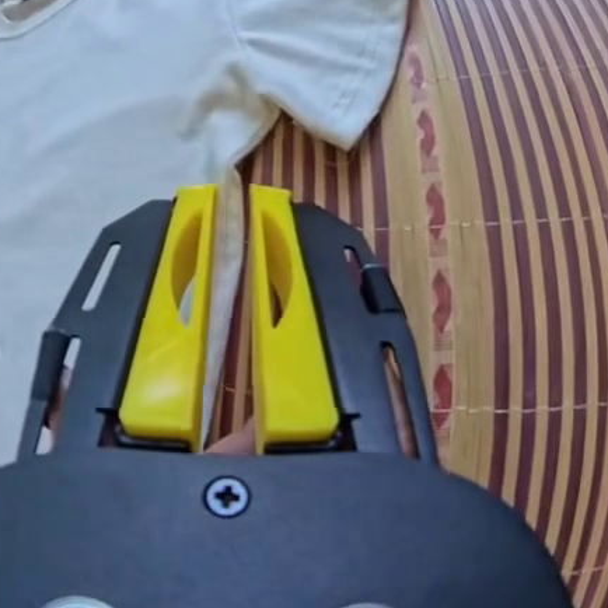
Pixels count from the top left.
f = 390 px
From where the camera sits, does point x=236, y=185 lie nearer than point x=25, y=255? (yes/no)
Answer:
Yes.
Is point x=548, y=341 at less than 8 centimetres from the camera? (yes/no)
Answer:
No.
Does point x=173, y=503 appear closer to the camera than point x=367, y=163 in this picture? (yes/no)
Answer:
Yes.
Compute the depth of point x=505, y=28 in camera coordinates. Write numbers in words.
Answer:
Nineteen centimetres.
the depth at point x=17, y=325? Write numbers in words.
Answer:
Twenty-five centimetres.
